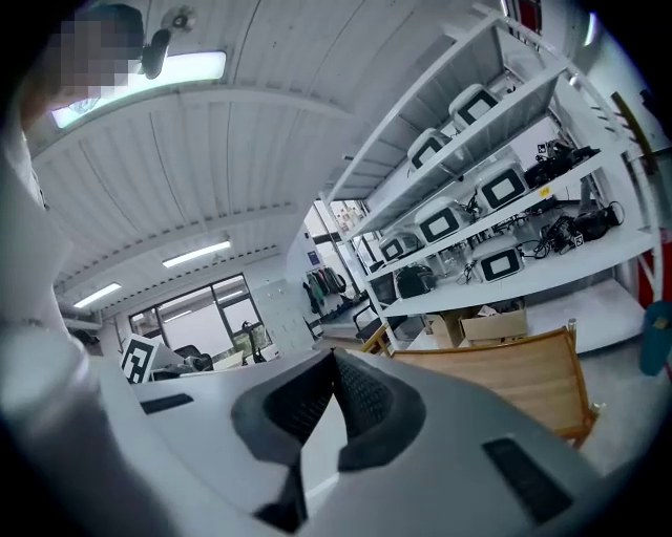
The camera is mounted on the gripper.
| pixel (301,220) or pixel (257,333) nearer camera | pixel (301,220) |
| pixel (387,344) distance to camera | 6.7 feet |
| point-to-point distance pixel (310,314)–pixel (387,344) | 8.6 feet |
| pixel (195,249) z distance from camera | 8.4 feet |
